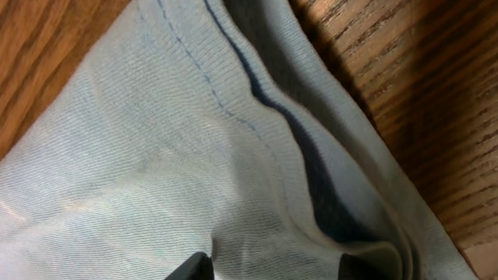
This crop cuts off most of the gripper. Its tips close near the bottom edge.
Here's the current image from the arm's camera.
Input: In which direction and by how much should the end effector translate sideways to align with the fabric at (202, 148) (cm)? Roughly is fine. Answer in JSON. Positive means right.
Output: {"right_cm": -2}
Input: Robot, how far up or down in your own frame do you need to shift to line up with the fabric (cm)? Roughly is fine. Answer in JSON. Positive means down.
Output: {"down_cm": -3}
